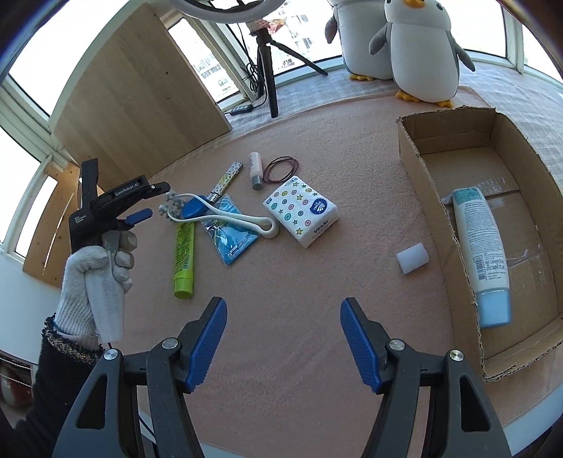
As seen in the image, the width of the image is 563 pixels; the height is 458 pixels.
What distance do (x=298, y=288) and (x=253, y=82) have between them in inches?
18.41

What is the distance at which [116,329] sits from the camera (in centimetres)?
19.0

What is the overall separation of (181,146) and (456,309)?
603 mm

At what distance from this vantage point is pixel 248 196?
31.4 centimetres

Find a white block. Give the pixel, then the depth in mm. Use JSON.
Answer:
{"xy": [412, 262], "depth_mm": 176}

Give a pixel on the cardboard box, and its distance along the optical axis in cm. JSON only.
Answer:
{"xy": [439, 218], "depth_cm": 14.9}

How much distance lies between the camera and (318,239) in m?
0.238

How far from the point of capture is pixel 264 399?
18.7 centimetres

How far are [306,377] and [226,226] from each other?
0.717 feet

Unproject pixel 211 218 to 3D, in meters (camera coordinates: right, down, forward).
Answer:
(-0.102, -0.037, 0.298)

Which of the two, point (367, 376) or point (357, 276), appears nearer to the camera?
point (367, 376)

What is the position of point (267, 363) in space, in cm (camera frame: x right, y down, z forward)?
(-1.5, 12.4, 20.4)

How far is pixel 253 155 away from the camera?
0.323m

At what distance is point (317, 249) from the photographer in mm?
234

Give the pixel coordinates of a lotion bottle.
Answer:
(480, 254)

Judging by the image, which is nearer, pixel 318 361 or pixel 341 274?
pixel 318 361

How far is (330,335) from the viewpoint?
0.629ft

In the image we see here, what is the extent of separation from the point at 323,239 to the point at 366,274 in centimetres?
6.3

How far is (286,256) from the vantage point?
24.7 centimetres

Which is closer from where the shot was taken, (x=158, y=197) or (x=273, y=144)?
(x=273, y=144)

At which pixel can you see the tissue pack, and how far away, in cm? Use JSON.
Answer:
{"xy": [302, 211], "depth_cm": 22.8}
